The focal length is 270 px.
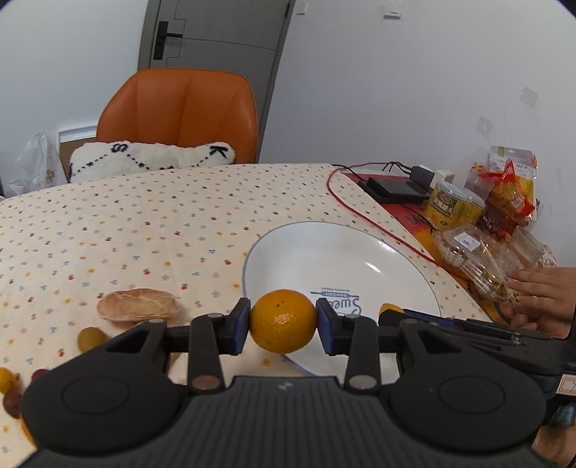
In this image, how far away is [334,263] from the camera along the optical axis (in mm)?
310

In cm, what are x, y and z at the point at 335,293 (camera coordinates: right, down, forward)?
(5.4, 5.6, 27.8)

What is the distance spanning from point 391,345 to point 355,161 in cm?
115.3

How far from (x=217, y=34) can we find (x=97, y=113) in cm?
82.9

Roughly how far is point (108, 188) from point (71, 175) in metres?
0.356

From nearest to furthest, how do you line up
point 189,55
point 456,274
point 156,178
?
point 456,274 < point 156,178 < point 189,55

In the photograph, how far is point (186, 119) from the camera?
26.76 inches

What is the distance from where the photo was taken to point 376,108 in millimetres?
980

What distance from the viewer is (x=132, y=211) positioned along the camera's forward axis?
320 millimetres

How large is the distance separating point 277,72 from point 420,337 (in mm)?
1822

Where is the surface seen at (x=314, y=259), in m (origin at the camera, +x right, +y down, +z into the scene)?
(0.034, 0.021, 0.305)

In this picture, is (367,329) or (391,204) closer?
(367,329)

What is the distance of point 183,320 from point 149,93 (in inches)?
27.30

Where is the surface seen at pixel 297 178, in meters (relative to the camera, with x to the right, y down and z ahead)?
(0.025, -0.117, 0.495)

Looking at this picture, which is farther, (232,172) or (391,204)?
(391,204)

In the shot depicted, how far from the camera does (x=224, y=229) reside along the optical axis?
333 mm

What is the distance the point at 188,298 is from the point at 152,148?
1.772ft

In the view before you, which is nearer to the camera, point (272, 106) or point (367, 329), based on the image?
point (367, 329)

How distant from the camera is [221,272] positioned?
0.903 ft

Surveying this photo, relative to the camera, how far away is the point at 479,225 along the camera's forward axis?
0.587 m

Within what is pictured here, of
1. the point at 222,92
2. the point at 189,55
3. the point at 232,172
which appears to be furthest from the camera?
the point at 189,55

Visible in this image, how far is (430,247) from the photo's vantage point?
41.6 centimetres

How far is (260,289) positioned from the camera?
0.236 m
